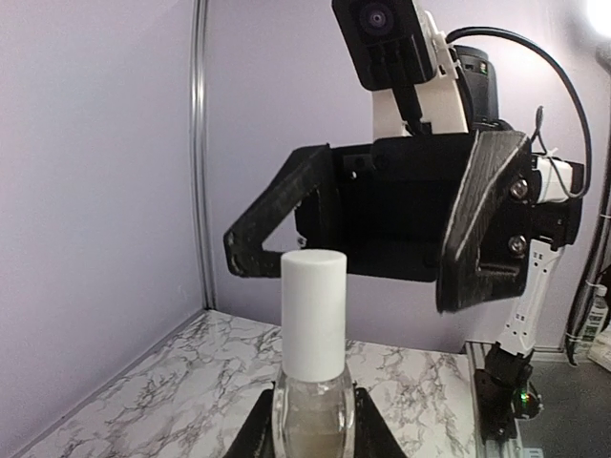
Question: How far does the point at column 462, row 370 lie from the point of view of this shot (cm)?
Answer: I'd say 61.2 centimetres.

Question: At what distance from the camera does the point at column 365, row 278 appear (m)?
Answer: Estimated at 0.768 metres.

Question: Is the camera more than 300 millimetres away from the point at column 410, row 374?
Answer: yes

